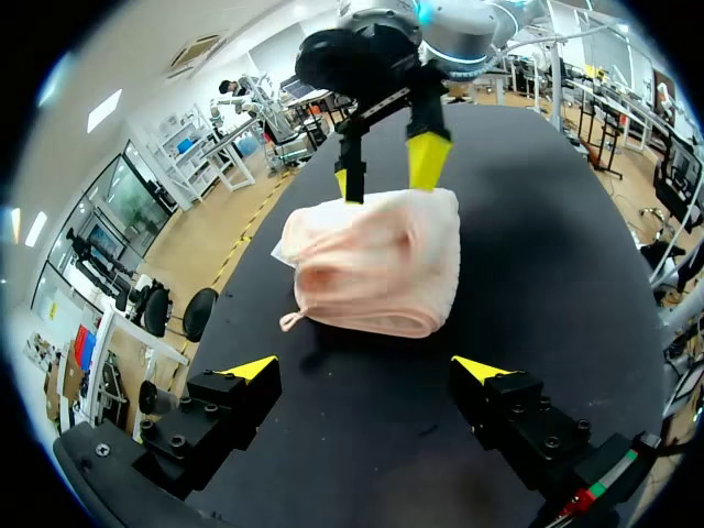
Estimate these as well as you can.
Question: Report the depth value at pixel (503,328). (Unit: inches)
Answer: 7.8 in

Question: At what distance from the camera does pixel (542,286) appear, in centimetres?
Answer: 20.3 cm

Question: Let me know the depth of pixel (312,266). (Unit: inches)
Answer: 9.0 in

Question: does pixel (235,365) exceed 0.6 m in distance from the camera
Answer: Nope

